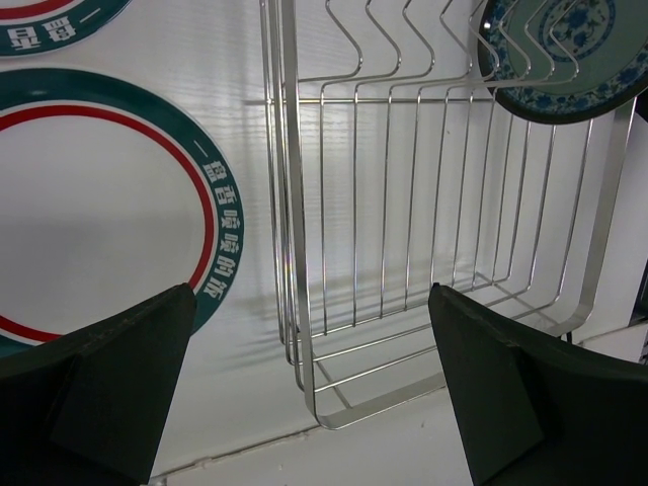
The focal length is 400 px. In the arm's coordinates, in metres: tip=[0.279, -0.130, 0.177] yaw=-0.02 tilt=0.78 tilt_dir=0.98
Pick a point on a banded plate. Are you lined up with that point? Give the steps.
Banded plate: at (102, 203)
Where the gripper would land, going straight down: (211, 223)
Offset right in the picture ≈ -0.067 m
Offset up in the picture ≈ 0.019 m
Picture right, in the arm's axes = (cos(yaw), sin(yaw)) = (cos(-0.02), sin(-0.02)) = (1.000, -0.020)
Picture up, in the arm's axes = (-sin(yaw), cos(yaw)) = (0.020, 1.000)
Move = offset right × picture right + offset up × picture up = -0.067 × (1.000, -0.020) + 0.019 × (0.020, 1.000) = (-0.067, 0.020) m
Goal = tip + move = (0.279, -0.130) + (-0.067, 0.020) = (0.212, -0.110) m
Length of the move = √((-0.067)² + 0.020²) = 0.070 m
Lined up (within 0.02 m)? 0.070 ≥ 0.02, so no
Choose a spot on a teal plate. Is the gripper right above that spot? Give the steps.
Teal plate: at (557, 52)
Where the gripper would land, going straight down: (211, 223)
Offset right in the picture ≈ 0.265 m
Offset up in the picture ≈ 0.126 m
Picture right, in the arm's axes = (cos(yaw), sin(yaw)) = (cos(-0.02), sin(-0.02)) = (1.000, -0.020)
Picture up, in the arm's axes = (-sin(yaw), cos(yaw)) = (0.020, 1.000)
Move = offset right × picture right + offset up × picture up = 0.265 × (1.000, -0.020) + 0.126 × (0.020, 1.000) = (0.268, 0.121) m
Goal = tip + move = (0.279, -0.130) + (0.268, 0.121) = (0.547, -0.009) m
Length of the move = √(0.268² + 0.121²) = 0.294 m
Lined up (within 0.02 m)? 0.294 ≥ 0.02, so no
